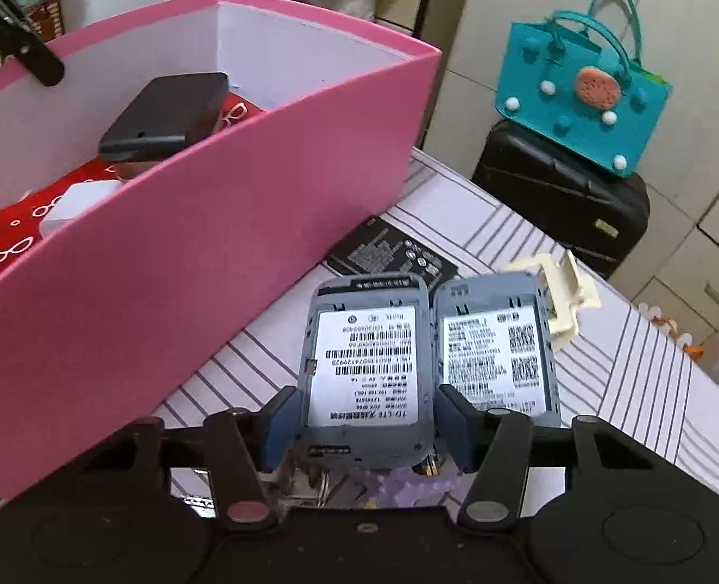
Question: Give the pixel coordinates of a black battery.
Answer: column 389, row 259

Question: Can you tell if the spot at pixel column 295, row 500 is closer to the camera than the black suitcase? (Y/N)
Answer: Y.

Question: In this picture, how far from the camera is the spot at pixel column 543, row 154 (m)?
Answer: 0.656

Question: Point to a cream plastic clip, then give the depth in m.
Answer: column 556, row 296, 0.197 m

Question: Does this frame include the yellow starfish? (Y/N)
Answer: N.

